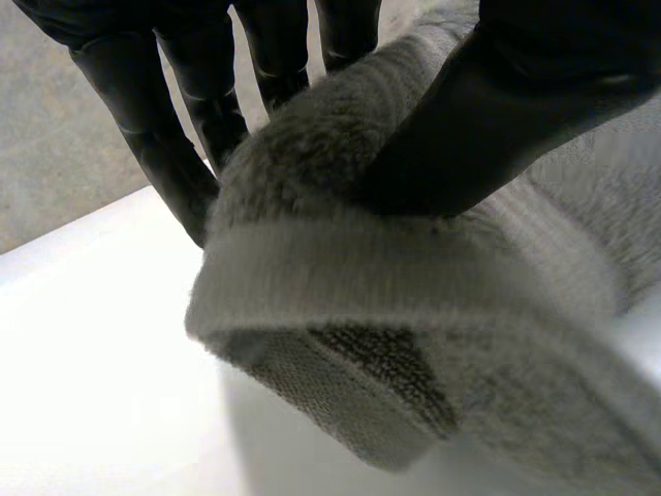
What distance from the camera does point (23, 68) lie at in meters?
0.519

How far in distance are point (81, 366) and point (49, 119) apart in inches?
17.19

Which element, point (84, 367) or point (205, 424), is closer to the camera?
point (205, 424)

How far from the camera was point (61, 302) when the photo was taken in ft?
1.212

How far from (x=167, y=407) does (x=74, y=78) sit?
1.707 ft

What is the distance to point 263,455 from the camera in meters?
0.190

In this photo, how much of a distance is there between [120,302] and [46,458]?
0.434 ft

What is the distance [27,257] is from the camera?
530mm

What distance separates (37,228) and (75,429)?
488mm

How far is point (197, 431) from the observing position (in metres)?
0.205

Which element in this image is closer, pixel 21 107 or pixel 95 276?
pixel 95 276

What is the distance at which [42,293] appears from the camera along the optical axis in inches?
15.85

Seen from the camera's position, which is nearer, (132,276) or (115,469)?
(115,469)

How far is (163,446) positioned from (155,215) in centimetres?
34.1

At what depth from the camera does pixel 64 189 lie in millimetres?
590

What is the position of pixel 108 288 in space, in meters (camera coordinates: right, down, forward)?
(-0.197, 0.033, 0.357)

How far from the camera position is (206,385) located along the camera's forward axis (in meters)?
0.226

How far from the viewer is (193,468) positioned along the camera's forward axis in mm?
191

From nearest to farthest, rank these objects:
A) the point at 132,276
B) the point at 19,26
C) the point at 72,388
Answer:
the point at 72,388 → the point at 132,276 → the point at 19,26

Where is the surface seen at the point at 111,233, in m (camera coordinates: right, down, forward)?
(-0.267, -0.022, 0.488)

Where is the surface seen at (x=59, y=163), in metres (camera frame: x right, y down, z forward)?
(-0.389, -0.125, 0.575)

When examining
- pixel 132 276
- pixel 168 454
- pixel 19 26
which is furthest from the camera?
pixel 19 26

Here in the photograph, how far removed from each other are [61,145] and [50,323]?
0.342 metres
